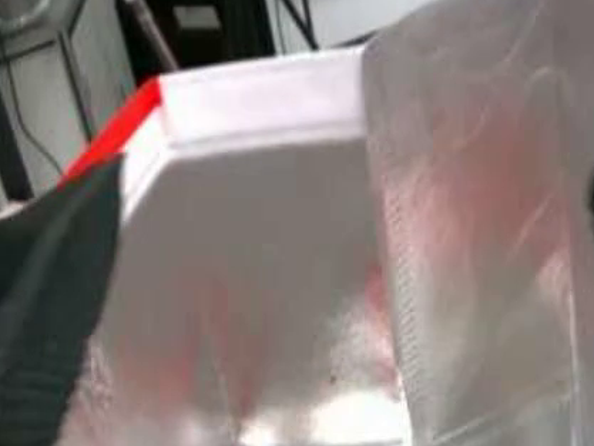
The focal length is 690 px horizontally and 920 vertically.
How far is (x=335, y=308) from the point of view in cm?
35.5

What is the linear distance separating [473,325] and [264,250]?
0.111 m

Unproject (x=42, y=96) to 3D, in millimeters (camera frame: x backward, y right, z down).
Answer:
(-1645, -614, -228)

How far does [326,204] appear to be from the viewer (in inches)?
12.86

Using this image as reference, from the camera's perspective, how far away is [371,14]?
272.3 centimetres

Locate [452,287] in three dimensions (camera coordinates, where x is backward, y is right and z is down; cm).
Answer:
(-34.5, 7.7, 2.4)

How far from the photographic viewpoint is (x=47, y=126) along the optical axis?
5.395ft

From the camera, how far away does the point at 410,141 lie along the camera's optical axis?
315 mm

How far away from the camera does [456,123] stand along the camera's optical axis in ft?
1.025

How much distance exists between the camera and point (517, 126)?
1.024ft

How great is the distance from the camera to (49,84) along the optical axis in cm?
169.0

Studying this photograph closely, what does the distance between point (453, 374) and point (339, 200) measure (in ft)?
0.322

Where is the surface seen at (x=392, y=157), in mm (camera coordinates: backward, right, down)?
(-317, 44, -23)

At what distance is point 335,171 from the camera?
319 millimetres
